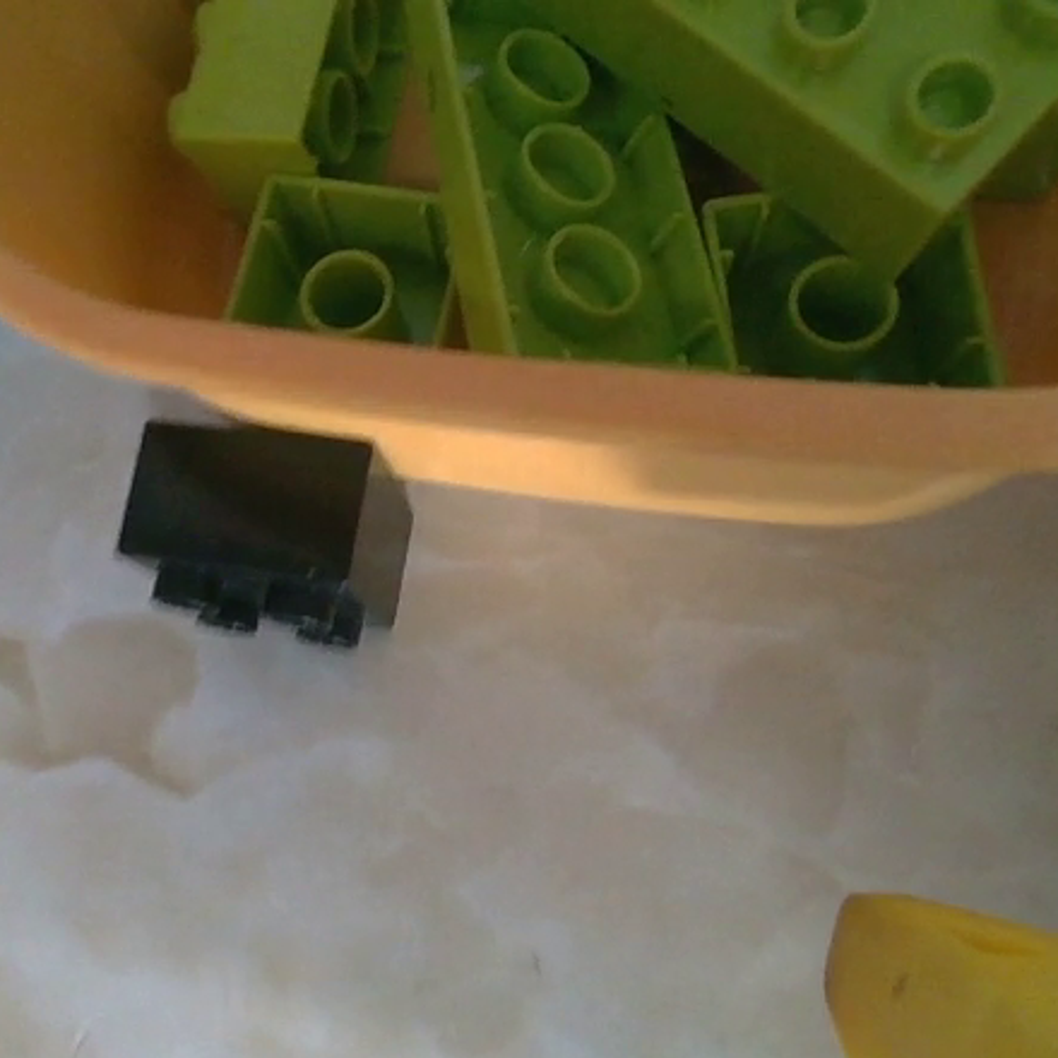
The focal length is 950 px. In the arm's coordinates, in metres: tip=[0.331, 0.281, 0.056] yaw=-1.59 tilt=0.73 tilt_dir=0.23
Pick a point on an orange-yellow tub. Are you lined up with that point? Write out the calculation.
Orange-yellow tub: at (10, 217)
Where the gripper would land if lowered vertically: (463, 908)
Gap right in the picture ~ -0.044 m
Gap up in the picture ~ 0.081 m
Picture right, in the arm's axes = (cos(yaw), sin(yaw)) = (cos(-1.59), sin(-1.59)) = (-0.019, -1.000)
Picture up, in the arm's axes = (-sin(yaw), cos(yaw)) = (1.000, -0.019)
Move = gap right * picture right + gap up * picture up = -0.044 * (-0.019, -1.000) + 0.081 * (1.000, -0.019) = (0.082, 0.042) m
Goal = tip + move = (0.331, 0.281) + (0.082, 0.042) = (0.413, 0.323) m
Distance to move = sqrt(0.082**2 + 0.042**2) = 0.092 m
Lined up (within 0.02 m)? 0.092 >= 0.02, so no
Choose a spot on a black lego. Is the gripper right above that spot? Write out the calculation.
Black lego: at (265, 532)
Where the gripper would land if lowered vertically: (463, 908)
Gap right in the picture ~ -0.019 m
Gap up in the picture ~ 0.048 m
Picture right, in the arm's axes = (cos(yaw), sin(yaw)) = (cos(-1.59), sin(-1.59)) = (-0.019, -1.000)
Picture up, in the arm's axes = (-sin(yaw), cos(yaw)) = (1.000, -0.019)
Move = gap right * picture right + gap up * picture up = -0.019 * (-0.019, -1.000) + 0.048 * (1.000, -0.019) = (0.048, 0.018) m
Goal = tip + move = (0.331, 0.281) + (0.048, 0.018) = (0.379, 0.299) m
Distance to move = sqrt(0.048**2 + 0.018**2) = 0.051 m
Lined up (within 0.02 m)? 0.051 >= 0.02, so no
